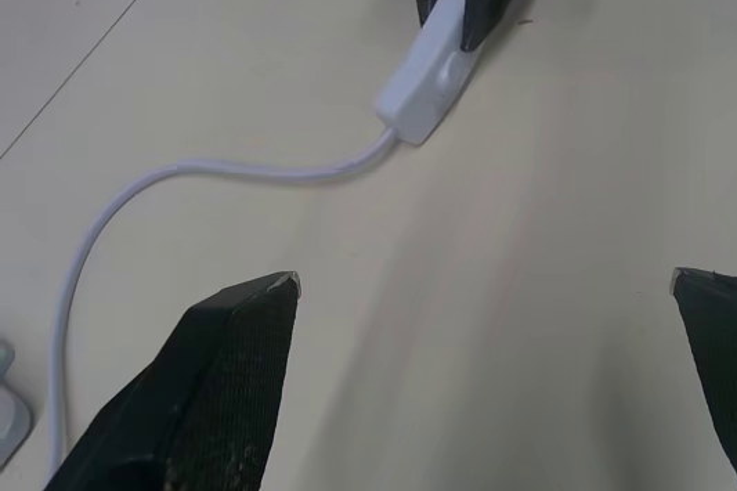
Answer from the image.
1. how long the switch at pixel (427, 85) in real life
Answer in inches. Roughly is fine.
Estimated 2 in.
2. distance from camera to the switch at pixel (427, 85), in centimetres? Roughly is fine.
It's 20 cm away.
